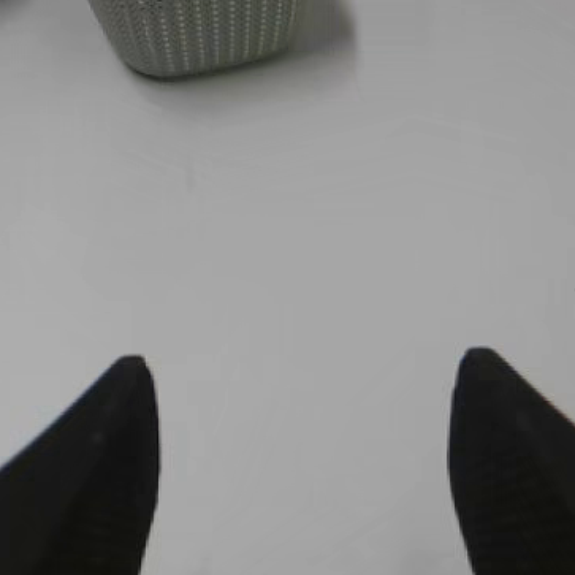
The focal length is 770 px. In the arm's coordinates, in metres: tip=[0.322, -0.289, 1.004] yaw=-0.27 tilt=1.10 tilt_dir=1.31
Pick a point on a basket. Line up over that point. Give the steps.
Basket: pixel (216, 0)
Spot straight below the gripper: below the image
Error right in the image ≈ -0.048 m
Error up in the image ≈ 0.334 m
Image right, in the arm's axes = (cos(yaw), sin(yaw)) = (cos(-0.27), sin(-0.27)) = (0.964, -0.267)
Image up, in the arm's axes = (-sin(yaw), cos(yaw)) = (0.267, 0.964)
Move = error right × image right + error up × image up = -0.048 × (0.964, -0.267) + 0.334 × (0.267, 0.964) = (0.043, 0.335) m
Target = tip + move = (0.322, -0.289) + (0.043, 0.335) = (0.365, 0.046) m
Distance to move = √(0.043² + 0.335²) = 0.338 m
Lined up before moving (within 0.02 m)? 0.338 ≥ 0.02, so no
